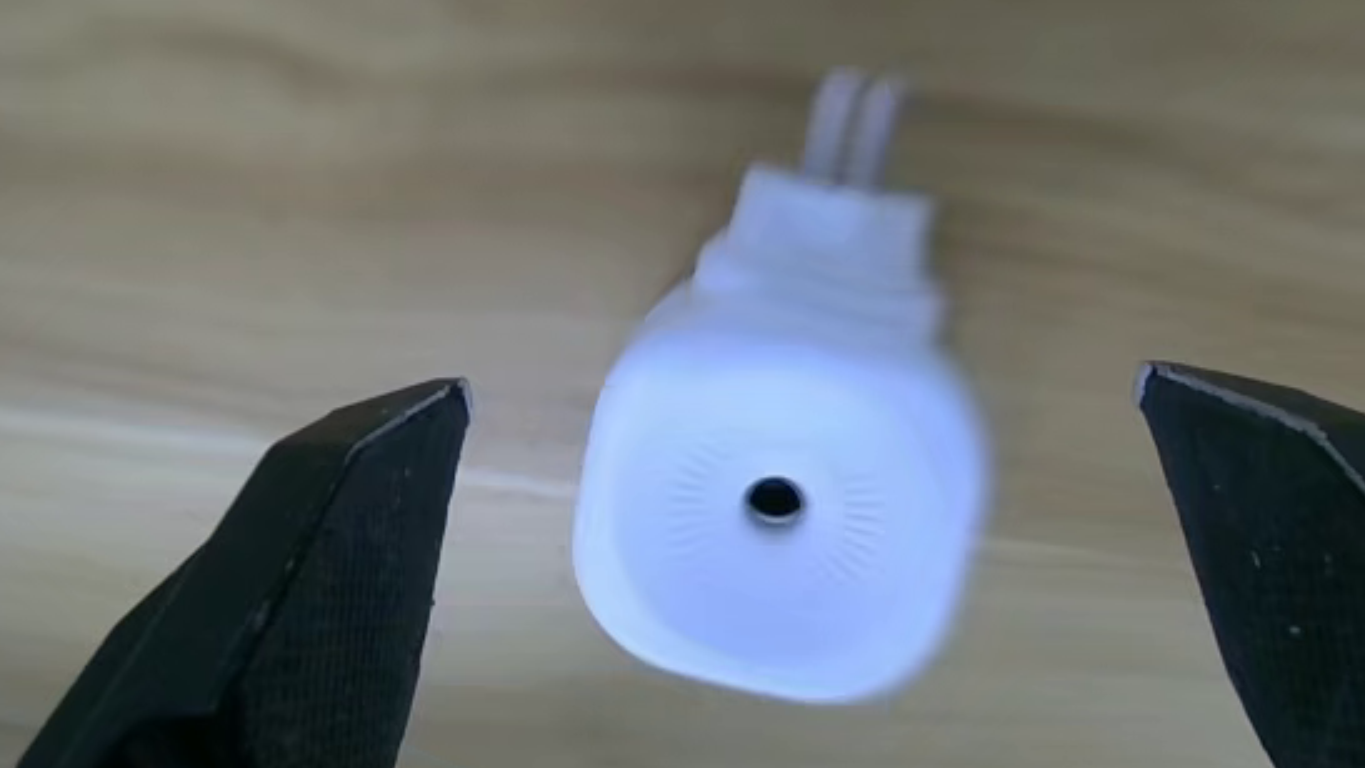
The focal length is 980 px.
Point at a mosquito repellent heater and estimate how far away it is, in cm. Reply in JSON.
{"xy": [788, 479], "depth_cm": 12.2}
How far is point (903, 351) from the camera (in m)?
0.122
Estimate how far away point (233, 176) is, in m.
0.162
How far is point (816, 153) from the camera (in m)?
0.147
